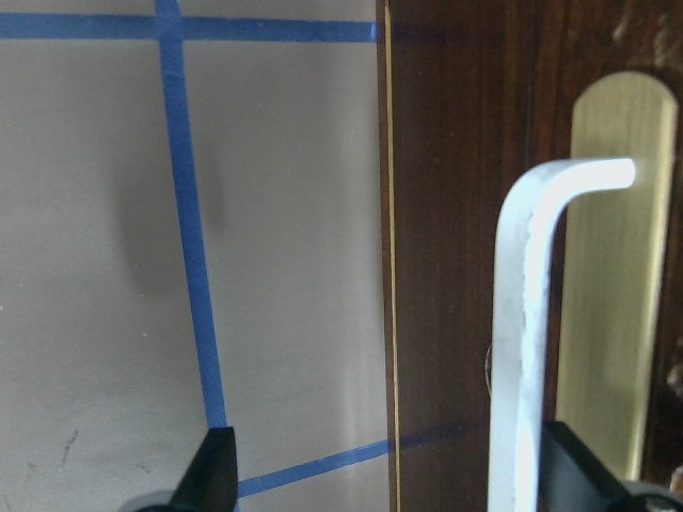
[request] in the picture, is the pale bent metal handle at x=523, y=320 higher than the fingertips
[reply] yes
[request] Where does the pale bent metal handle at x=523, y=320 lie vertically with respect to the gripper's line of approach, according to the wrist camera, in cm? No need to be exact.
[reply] 4 centimeters up
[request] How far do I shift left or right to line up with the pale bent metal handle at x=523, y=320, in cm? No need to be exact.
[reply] 3 centimeters right
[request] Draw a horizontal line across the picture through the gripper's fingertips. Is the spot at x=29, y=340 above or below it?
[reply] above
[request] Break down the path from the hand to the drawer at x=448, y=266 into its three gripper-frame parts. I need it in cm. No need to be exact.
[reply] 3 centimeters right, 5 centimeters up and 6 centimeters forward
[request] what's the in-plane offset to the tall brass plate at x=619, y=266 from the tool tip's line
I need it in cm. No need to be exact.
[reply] 6 centimeters right and 6 centimeters up
